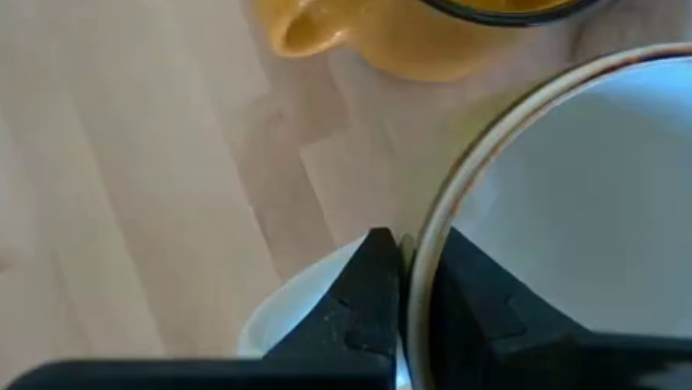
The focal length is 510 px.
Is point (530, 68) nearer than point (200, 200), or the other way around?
point (200, 200)

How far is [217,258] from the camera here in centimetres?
37.4

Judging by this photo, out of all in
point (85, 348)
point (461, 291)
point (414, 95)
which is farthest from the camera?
point (414, 95)

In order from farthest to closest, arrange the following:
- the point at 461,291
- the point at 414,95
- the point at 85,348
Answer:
1. the point at 414,95
2. the point at 85,348
3. the point at 461,291

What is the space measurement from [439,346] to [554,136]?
6.6cm

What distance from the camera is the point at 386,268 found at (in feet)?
0.29

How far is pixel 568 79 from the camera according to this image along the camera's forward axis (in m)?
0.09

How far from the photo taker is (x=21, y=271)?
1.164 ft

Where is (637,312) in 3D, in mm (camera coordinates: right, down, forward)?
(73, 29, 129)

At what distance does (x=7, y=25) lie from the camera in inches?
14.44

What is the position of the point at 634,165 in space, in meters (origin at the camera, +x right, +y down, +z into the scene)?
(0.069, -0.007, 0.121)

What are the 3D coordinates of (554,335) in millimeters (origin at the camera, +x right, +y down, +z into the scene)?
(26, 18, 64)

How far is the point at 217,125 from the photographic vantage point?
0.38 m

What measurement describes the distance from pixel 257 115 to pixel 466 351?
1.130 ft

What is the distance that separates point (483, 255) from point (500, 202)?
3.7cm

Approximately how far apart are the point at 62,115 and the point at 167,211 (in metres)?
0.10

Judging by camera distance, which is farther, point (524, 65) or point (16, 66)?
point (524, 65)

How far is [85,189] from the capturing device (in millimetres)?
365

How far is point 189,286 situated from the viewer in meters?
0.37

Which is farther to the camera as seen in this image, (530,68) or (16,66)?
(530,68)

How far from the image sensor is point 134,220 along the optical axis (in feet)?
1.21

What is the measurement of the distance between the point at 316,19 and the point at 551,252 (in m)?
0.12

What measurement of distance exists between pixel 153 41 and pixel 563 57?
332mm
